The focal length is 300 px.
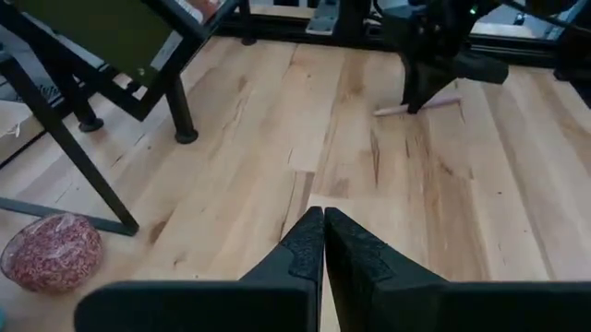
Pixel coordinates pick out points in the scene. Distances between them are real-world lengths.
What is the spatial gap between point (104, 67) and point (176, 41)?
11.7 centimetres

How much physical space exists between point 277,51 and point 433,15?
0.286m

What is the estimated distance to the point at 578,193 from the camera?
32.2cm

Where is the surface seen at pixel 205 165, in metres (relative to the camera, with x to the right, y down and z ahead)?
(-0.109, -0.004, 0.352)

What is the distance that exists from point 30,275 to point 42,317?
42 mm

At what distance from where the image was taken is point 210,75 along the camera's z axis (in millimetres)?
491

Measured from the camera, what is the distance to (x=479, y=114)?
0.418m

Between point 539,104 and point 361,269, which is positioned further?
point 539,104

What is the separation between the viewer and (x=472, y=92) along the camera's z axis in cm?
45.7

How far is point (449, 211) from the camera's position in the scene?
307 mm

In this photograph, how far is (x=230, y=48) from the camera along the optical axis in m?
0.556

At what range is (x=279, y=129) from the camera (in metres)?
0.396

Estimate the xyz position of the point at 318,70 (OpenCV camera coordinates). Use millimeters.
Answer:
(34, -165, 500)

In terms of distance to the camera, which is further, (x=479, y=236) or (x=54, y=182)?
(x=54, y=182)

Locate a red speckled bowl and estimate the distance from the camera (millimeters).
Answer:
[51,254], 229 millimeters

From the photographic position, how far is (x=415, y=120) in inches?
16.15

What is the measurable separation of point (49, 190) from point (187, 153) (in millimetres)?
151

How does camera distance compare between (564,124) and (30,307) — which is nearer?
(30,307)
